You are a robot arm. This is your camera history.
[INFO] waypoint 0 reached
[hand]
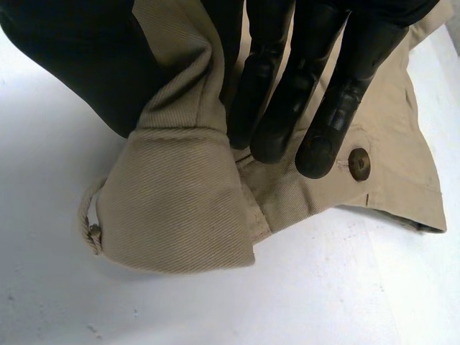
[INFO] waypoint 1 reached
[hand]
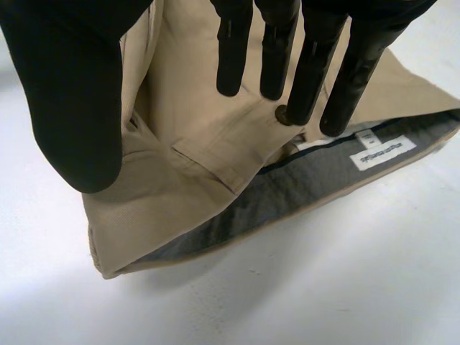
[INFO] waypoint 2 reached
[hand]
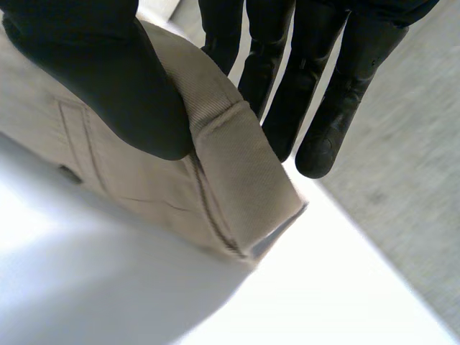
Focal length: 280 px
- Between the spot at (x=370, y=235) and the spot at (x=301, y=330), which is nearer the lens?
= spot at (x=301, y=330)
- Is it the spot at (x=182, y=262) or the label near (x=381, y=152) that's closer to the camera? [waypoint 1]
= spot at (x=182, y=262)
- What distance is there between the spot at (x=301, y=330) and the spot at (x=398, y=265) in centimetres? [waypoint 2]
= 41.5
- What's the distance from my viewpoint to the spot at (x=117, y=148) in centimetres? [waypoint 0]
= 13.6
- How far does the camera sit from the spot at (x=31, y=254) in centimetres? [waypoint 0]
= 10.7
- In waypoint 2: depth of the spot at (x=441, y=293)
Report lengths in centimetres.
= 51.6
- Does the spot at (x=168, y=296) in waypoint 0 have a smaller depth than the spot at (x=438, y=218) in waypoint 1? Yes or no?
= yes
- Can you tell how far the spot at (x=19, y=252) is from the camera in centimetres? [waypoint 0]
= 10.5
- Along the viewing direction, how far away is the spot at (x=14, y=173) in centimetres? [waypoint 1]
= 20.2
